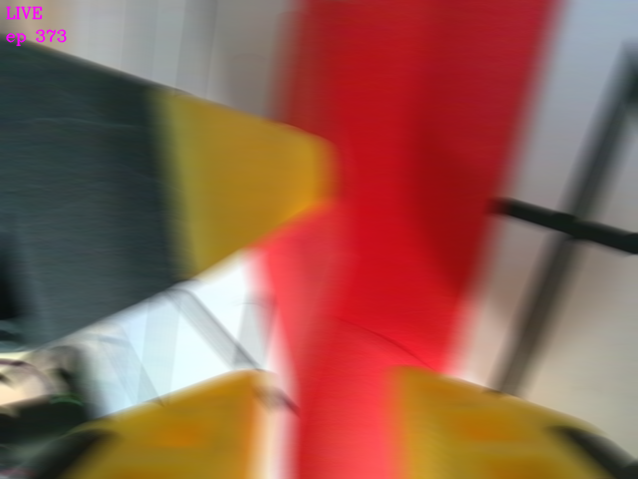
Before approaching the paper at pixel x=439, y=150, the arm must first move 29 mm right and 48 mm up.
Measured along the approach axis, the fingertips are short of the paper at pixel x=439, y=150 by 35 mm.
